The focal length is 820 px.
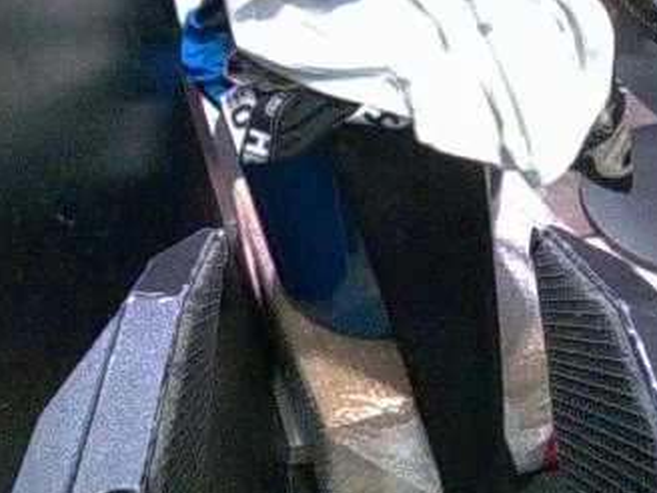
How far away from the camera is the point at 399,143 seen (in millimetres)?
539

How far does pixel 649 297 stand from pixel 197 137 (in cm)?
61.5

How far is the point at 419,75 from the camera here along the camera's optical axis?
51.3cm

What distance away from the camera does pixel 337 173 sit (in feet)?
1.88

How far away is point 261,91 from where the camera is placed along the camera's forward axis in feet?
1.87

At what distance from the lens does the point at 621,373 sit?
0.279ft

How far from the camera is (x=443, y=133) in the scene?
51.4cm

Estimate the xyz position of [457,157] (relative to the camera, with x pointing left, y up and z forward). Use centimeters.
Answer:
(-8.2, 5.7, 52.1)

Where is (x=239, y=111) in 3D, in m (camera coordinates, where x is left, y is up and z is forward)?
(0.064, 0.098, 0.581)

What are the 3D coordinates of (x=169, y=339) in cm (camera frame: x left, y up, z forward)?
(1.7, -1.0, 8.6)

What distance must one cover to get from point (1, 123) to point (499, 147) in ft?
1.08

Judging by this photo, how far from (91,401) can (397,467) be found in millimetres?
756

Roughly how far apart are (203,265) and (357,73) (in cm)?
43.7

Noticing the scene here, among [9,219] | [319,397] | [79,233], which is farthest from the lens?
[319,397]

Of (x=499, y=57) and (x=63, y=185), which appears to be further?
(x=499, y=57)

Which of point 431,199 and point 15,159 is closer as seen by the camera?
point 15,159

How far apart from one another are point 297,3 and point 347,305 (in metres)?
0.33

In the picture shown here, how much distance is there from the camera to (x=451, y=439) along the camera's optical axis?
0.78 meters

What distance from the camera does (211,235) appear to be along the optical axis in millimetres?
113

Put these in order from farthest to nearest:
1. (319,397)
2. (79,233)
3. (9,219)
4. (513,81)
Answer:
(319,397) > (513,81) > (79,233) > (9,219)

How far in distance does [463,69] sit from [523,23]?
52 millimetres

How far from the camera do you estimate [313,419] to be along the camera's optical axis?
806mm
